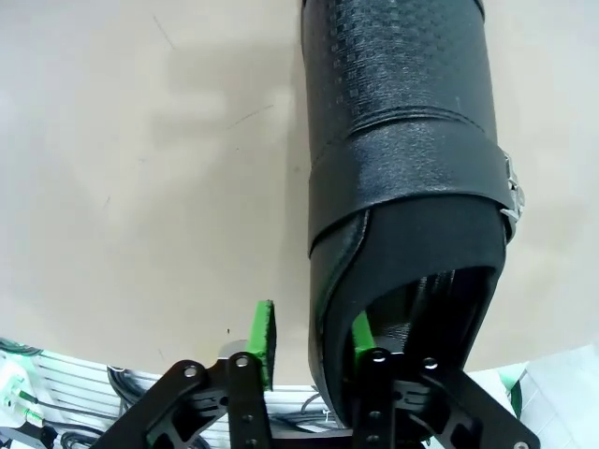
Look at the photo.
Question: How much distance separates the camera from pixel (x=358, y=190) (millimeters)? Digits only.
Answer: 87

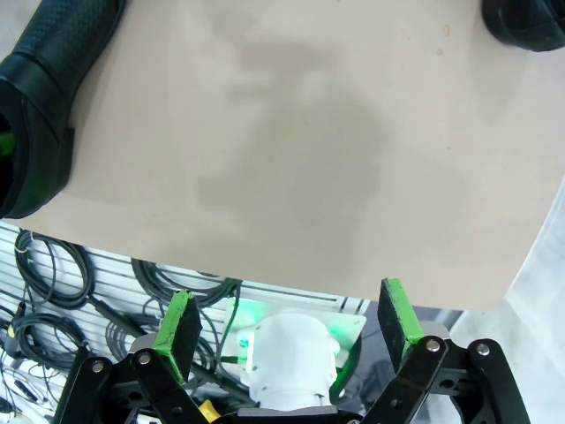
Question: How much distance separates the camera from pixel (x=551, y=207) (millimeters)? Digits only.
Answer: 292

